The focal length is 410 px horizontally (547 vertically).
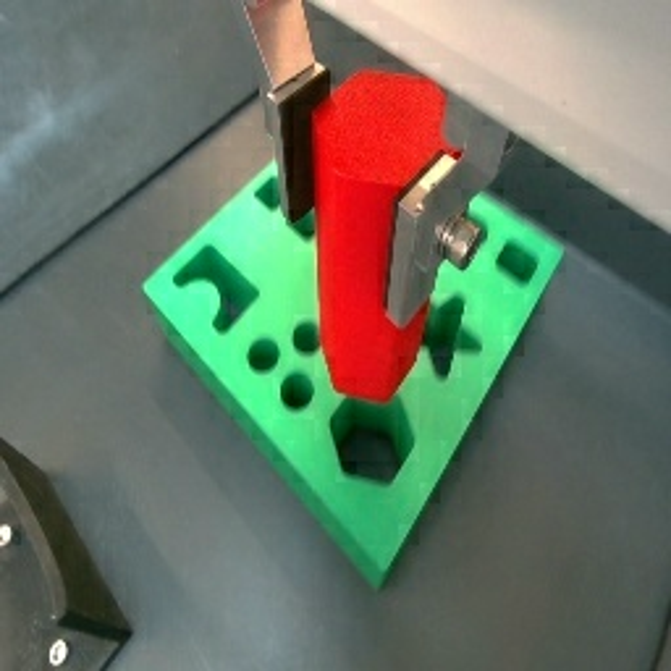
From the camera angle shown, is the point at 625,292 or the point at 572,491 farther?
the point at 625,292

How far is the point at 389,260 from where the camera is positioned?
14.2cm

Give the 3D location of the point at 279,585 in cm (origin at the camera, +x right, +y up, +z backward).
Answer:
(-3.2, -12.2, -26.4)

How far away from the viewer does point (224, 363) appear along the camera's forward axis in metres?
0.279

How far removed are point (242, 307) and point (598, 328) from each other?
303 mm

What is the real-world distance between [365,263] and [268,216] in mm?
208

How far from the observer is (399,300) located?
14.2 cm

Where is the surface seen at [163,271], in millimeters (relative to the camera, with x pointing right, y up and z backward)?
(-127, 37, -316)

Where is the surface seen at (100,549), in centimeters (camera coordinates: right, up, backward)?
(-15.5, -10.9, -27.6)

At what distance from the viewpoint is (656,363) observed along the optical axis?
12.95 inches

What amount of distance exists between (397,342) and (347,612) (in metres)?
0.157

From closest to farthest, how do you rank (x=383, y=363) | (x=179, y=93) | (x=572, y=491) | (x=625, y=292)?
(x=383, y=363) < (x=572, y=491) < (x=625, y=292) < (x=179, y=93)

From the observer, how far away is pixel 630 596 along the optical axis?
0.258m

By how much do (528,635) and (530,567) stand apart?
0.102 feet

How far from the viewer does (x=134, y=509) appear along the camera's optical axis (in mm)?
287

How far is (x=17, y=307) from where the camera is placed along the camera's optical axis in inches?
14.39

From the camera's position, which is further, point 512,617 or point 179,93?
point 179,93

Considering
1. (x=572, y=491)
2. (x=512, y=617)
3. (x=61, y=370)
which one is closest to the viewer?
(x=512, y=617)

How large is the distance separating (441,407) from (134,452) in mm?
224

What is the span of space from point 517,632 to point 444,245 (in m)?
0.218

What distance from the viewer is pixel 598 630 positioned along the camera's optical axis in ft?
0.820

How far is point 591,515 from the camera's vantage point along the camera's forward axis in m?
0.279

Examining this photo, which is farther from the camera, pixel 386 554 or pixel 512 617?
pixel 512 617
